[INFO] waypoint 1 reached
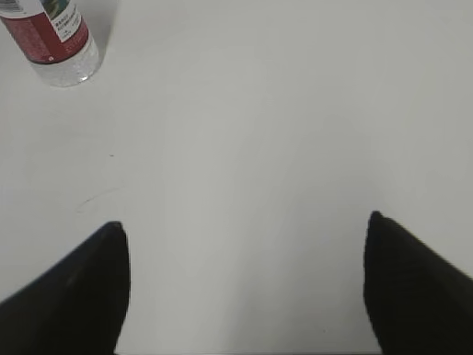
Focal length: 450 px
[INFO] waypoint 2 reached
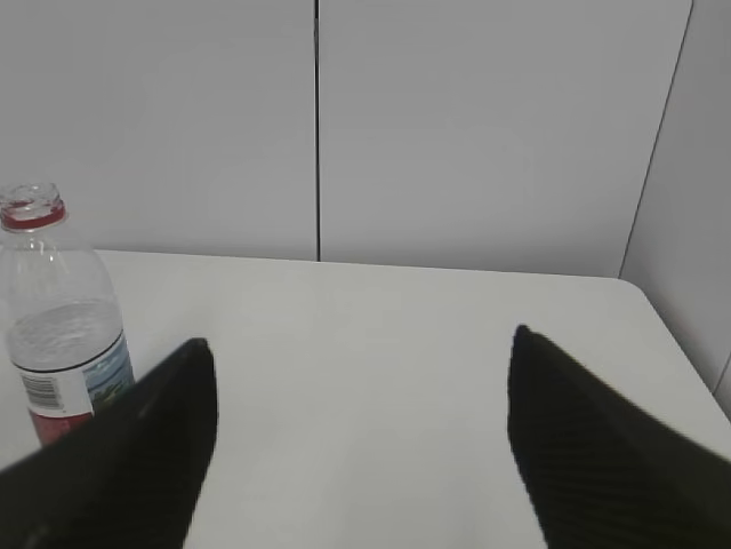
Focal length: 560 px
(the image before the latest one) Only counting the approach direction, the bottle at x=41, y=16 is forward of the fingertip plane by 30.2 centimeters.
